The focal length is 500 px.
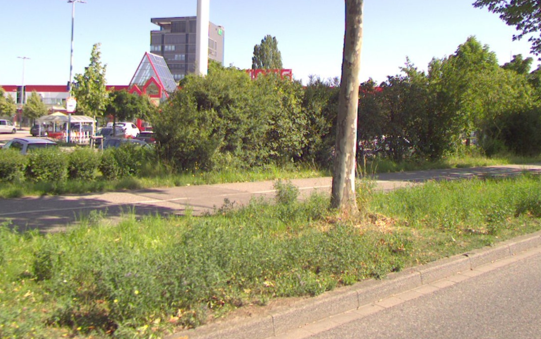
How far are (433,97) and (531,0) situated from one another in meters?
5.48

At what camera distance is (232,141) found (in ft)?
46.5

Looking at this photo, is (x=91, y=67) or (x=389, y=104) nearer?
(x=91, y=67)

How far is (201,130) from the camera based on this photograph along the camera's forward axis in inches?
531

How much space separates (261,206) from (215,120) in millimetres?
5616

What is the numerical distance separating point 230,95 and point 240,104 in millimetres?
519

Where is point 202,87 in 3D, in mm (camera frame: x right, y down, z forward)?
(-1973, -2294, 14314)

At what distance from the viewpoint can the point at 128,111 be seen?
128 feet

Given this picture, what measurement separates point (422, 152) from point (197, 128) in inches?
482

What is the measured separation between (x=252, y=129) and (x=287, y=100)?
2.36 metres

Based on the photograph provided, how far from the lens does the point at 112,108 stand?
3909 centimetres

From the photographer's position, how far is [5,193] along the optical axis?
9747mm

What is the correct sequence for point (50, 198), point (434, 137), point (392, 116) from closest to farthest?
1. point (50, 198)
2. point (392, 116)
3. point (434, 137)

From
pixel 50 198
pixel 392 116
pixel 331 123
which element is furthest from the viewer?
pixel 392 116

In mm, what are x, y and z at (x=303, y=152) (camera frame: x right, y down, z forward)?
(1126, -602, 18018)

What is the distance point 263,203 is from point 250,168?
6600mm

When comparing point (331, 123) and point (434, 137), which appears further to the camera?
point (434, 137)

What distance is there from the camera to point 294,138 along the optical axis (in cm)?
1582

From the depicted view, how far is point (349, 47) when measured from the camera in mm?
7215

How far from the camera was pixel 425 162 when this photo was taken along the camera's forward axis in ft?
74.6

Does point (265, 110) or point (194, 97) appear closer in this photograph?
point (194, 97)

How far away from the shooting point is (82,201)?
924 centimetres

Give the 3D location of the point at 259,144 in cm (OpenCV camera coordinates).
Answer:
(-37, -76, 1550)
